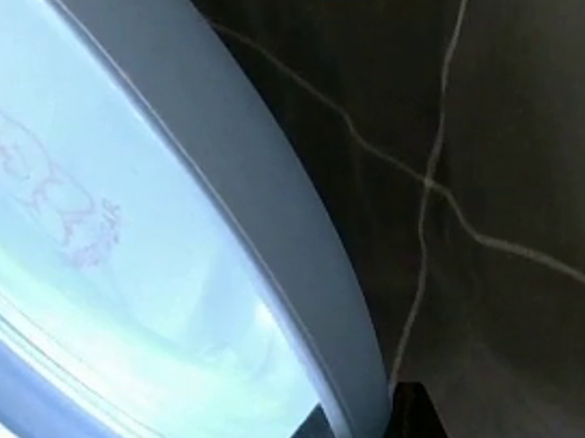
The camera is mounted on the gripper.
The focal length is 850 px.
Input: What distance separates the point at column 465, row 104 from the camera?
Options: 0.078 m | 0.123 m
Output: 0.123 m
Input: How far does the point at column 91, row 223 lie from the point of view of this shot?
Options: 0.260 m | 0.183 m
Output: 0.183 m
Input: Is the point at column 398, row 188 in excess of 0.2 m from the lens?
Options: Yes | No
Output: No
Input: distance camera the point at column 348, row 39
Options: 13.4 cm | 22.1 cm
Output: 13.4 cm
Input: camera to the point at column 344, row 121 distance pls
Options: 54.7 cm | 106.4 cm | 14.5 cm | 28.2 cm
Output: 14.5 cm
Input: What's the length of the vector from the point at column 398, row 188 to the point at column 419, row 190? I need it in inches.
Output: 0.2 in
